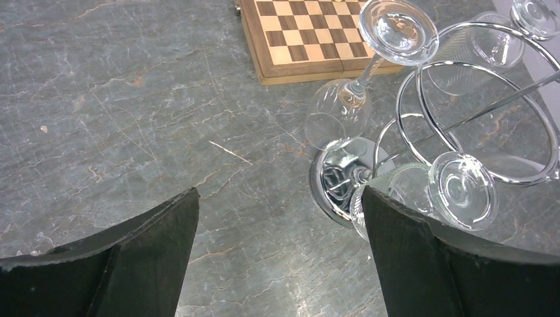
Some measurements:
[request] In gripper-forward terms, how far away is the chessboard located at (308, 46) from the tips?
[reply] 14.5 inches
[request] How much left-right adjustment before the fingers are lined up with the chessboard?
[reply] right: 1.7 inches
